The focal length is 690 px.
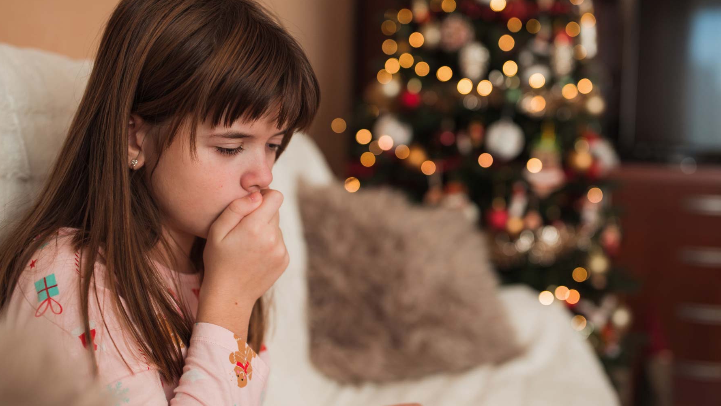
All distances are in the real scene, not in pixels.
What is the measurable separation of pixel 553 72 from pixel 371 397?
1.49 metres

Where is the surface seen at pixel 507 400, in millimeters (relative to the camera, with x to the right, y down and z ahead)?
(272, 363, 1277)

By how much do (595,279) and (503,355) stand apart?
1.11 meters

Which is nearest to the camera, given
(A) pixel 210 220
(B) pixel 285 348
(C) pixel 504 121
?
(A) pixel 210 220

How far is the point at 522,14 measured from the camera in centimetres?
236

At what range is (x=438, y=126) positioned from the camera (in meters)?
2.41

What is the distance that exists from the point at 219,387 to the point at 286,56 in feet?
1.18

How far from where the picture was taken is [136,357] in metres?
0.66

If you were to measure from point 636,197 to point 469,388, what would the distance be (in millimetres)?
1706

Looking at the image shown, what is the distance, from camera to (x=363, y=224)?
1368mm

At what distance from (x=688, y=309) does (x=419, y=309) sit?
6.01ft

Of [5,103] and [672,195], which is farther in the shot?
[672,195]

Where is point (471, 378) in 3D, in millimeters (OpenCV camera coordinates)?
(220, 346, 1367)

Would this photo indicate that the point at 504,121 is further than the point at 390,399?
Yes

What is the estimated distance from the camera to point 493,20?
7.87 feet

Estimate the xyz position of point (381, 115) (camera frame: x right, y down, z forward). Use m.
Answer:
(0.07, -0.31, 2.46)

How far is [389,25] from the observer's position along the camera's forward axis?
8.12ft

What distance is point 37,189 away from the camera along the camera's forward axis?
2.92ft

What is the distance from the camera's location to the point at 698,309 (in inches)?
107

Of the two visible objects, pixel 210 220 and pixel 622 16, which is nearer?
pixel 210 220

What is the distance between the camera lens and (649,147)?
3.05m

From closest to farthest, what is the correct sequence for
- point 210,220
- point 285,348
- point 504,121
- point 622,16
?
point 210,220 → point 285,348 → point 504,121 → point 622,16

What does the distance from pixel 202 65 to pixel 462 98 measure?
179 centimetres
